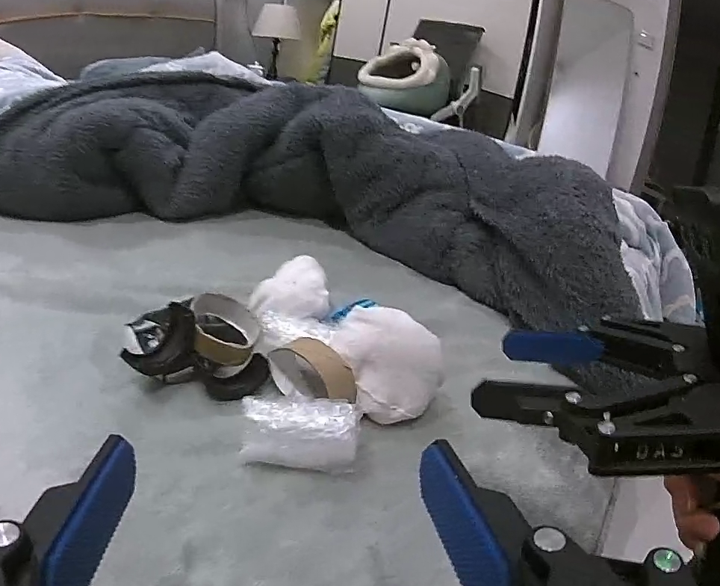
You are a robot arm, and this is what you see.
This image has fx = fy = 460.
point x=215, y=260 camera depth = 42 centimeters
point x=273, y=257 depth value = 45 centimeters
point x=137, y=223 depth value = 47 centimeters
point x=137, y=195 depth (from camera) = 49 centimeters
